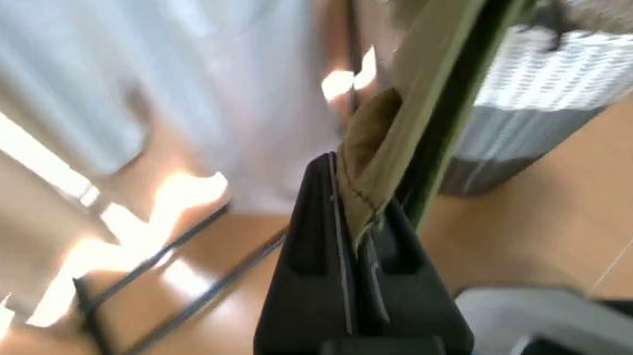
Give me the depth of the surface at (17, 280). Close to 75.0 cm.
What distance is the surface at (12, 117) from the camera at? Around 52.9 cm.
How far is the surface at (29, 279) from where the picture was taken? About 77.5 cm.
What's the depth of the surface at (136, 244) in this frame? Roughly 85.1 cm.
In this picture, how far from the camera is the surface at (448, 195)? Depth: 85.4 cm.
What is the distance between the camera and the surface at (614, 185)? Close to 85.5 cm.
What is the distance between the camera and the surface at (217, 271)? 80.6 cm.
